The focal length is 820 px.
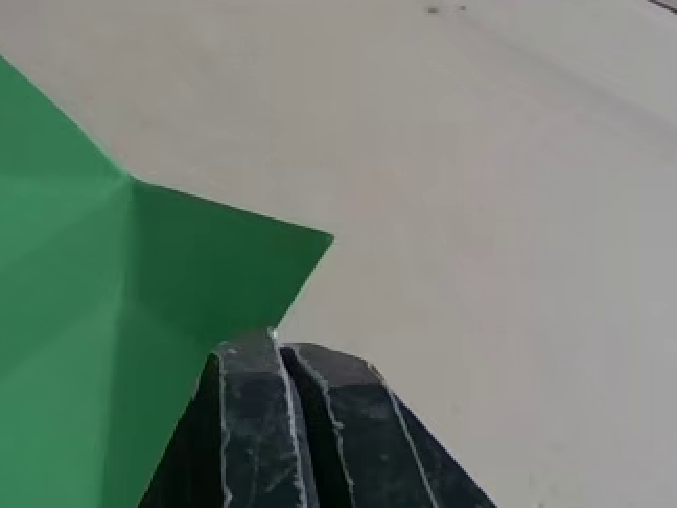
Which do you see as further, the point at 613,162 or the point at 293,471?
the point at 613,162

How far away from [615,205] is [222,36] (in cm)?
11.9

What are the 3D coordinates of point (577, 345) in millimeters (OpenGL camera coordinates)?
(48, -19, -173)

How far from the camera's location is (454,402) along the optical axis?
161 mm

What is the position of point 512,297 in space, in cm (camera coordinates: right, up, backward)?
(3.7, -0.9, -18.1)

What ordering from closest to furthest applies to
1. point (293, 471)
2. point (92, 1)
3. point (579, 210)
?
point (293, 471)
point (579, 210)
point (92, 1)

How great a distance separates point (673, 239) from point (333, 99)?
0.09m

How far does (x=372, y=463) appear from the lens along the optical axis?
6.9 centimetres

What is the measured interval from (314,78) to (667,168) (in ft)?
0.31

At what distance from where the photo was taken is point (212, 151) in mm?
206

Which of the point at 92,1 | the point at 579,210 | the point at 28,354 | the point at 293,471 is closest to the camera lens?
the point at 293,471

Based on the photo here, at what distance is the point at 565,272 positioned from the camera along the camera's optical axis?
187 mm

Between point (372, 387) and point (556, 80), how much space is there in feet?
0.58

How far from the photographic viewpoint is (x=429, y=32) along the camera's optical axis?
0.25 m

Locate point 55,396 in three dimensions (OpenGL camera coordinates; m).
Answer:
(-0.056, -0.028, -0.154)

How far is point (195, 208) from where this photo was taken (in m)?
0.19

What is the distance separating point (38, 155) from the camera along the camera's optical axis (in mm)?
196

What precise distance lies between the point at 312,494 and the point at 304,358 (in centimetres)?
2.0

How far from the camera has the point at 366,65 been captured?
23.6 cm

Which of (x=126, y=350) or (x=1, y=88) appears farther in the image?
(x=1, y=88)

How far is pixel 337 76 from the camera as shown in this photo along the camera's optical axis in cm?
23.2

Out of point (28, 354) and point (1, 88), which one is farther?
point (1, 88)

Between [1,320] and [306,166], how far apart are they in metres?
0.08
